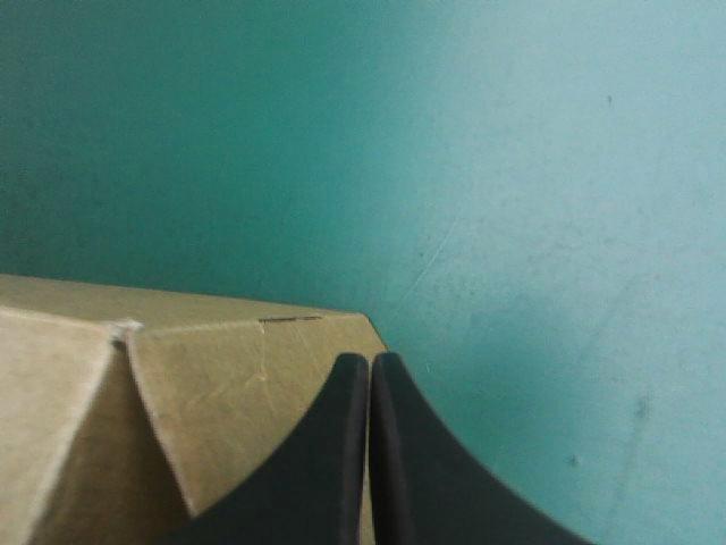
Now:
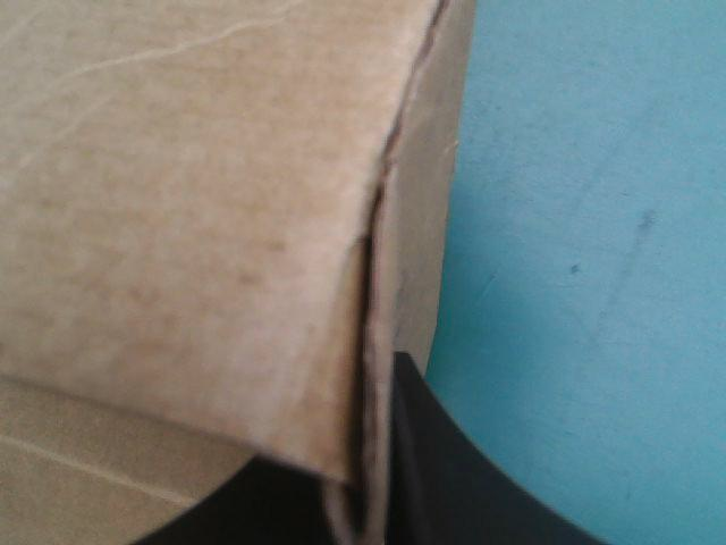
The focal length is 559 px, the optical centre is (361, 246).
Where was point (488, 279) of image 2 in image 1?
hidden
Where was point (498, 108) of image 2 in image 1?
[474, 301]
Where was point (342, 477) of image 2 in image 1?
on the gripper
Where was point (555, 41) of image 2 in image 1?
[522, 235]
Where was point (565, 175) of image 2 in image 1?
[547, 368]
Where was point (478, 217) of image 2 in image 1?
[464, 413]
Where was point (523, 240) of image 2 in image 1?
[512, 437]
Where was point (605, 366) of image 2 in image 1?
out of view
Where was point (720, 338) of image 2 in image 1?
out of view
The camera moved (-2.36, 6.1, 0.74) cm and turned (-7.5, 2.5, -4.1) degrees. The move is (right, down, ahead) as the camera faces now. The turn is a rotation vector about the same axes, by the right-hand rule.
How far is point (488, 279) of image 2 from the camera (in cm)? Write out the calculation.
Same point in image 1: hidden, so can't triangulate
Estimated depth ≈ 26.9 cm
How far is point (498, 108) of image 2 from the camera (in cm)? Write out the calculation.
Same point in image 1: (474, 301)
Lens distortion: small
Corrected for the turn = (474, 301) rotated by (7.5, -2.5, 4.1) degrees = (447, 235)
Parallax in y = 235 - 108 = 127 px
Pixels from centre = 235 - 246 = -11 px
Depth = (focal length · move down - pixels from centre · move ahead) / parallax = (559 · 6.1 - (-11) · 0.74) / 127 = (3409.9 - (-8.14)) / 127 = 3418.04 / 127 = 26.9 cm
